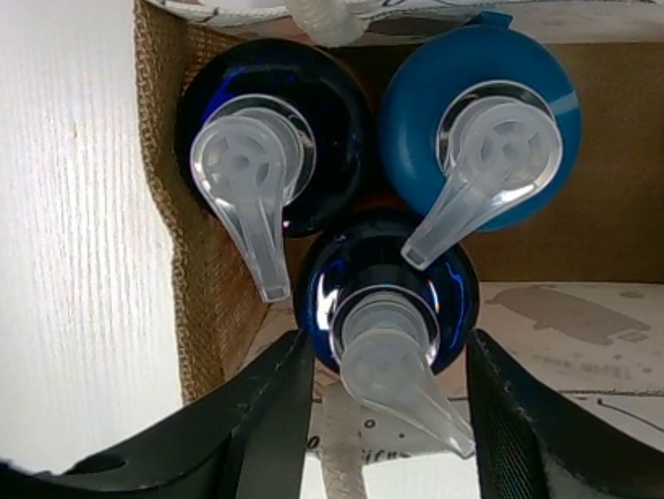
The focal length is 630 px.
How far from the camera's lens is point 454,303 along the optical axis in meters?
0.184

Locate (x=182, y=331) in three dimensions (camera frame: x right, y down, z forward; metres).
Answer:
(-0.039, 0.022, 0.171)

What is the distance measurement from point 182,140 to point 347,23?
0.052 metres

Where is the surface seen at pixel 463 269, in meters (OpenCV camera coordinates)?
(0.039, 0.006, 0.186)

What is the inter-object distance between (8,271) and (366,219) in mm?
240

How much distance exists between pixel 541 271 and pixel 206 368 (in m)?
0.192

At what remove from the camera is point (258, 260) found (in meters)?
0.141

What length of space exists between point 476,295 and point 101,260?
21.8cm

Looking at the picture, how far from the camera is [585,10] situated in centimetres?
17.1

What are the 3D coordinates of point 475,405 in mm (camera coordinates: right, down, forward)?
(32, 34, 136)

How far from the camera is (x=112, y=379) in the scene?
1.158ft

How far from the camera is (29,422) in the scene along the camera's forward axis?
0.365m

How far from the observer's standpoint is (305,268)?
0.616 ft

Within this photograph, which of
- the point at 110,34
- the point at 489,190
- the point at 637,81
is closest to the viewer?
the point at 489,190

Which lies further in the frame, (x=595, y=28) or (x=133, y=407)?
(x=133, y=407)

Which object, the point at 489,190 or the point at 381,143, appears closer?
the point at 489,190

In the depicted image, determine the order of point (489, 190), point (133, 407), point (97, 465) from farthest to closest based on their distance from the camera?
1. point (133, 407)
2. point (489, 190)
3. point (97, 465)

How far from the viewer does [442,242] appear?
134mm

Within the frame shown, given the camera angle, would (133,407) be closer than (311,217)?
No

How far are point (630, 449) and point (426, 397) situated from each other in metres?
0.068

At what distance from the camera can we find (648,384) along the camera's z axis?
193 mm

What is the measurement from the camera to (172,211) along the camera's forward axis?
0.532 feet

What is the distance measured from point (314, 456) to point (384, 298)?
0.053 m
